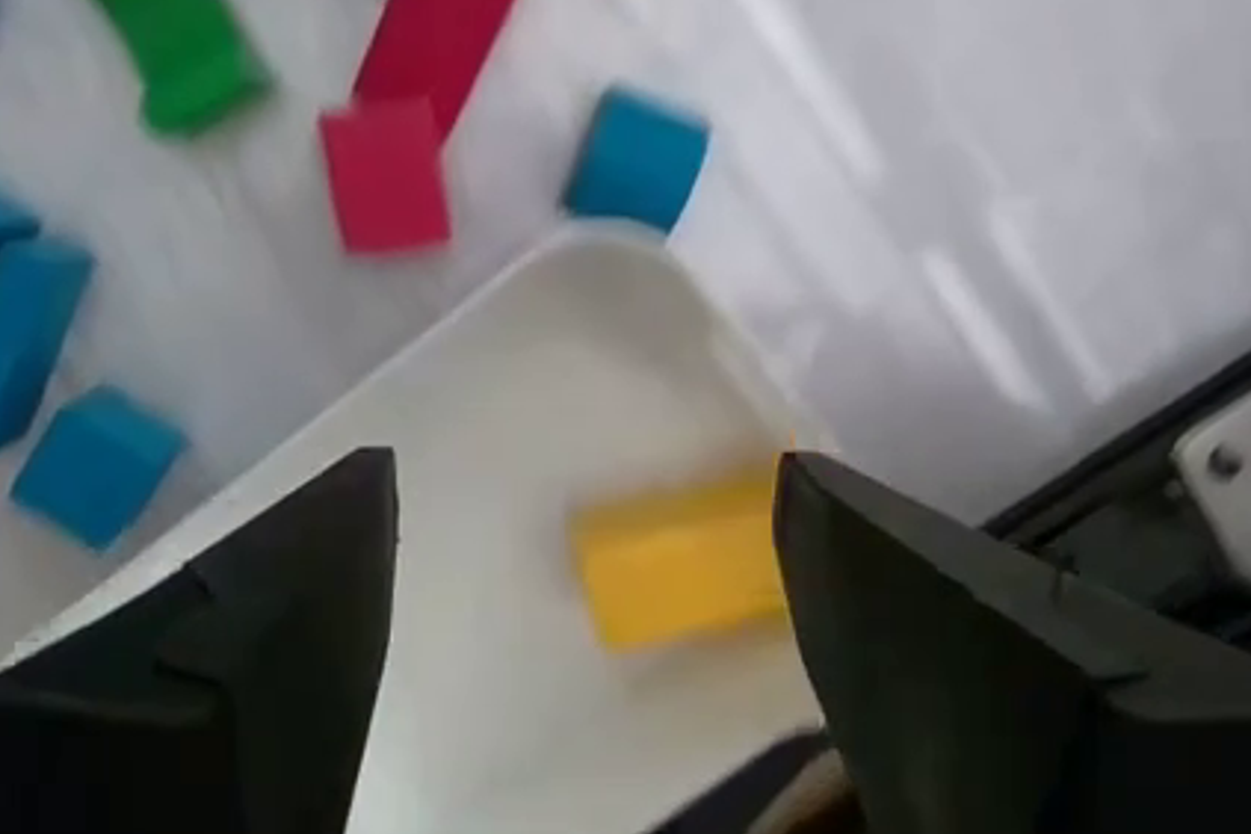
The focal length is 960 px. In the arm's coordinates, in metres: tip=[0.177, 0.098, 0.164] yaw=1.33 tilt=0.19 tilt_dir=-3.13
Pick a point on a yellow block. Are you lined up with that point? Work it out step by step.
Yellow block: pixel (681, 551)
Where the gripper would land: (575, 284)
Error right in the image ≈ 0.029 m
Error up in the image ≈ -0.067 m
Image right, in the arm's axes = (cos(yaw), sin(yaw)) = (cos(1.33), sin(1.33)) = (0.238, 0.971)
Image up, in the arm's axes = (-sin(yaw), cos(yaw)) = (-0.971, 0.238)
Move = error right × image right + error up × image up = 0.029 × (0.238, 0.971) + (-0.067) × (-0.971, 0.238) = (0.072, 0.012) m
Goal = tip + move = (0.177, 0.098) + (0.072, 0.012) = (0.249, 0.110) m
Distance to move = √(0.072² + 0.012²) = 0.073 m
Lined up (within 0.02 m)? 0.073 ≥ 0.02, so no
